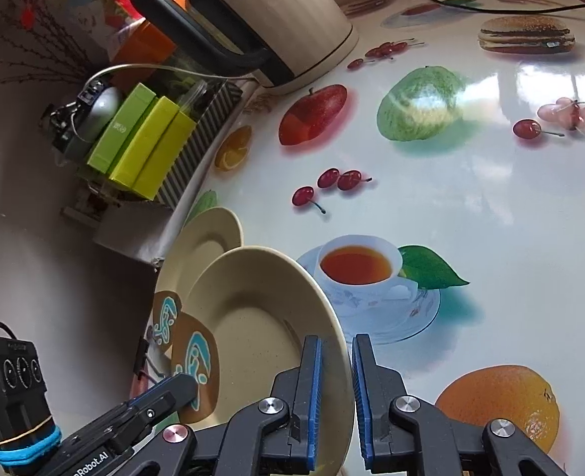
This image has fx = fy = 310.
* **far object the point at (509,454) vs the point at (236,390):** point at (236,390)
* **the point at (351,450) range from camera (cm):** 13.7
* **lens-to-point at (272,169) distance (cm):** 29.2
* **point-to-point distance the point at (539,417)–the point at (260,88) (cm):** 47.7
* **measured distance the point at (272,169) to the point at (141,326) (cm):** 99.4
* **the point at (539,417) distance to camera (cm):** 8.5
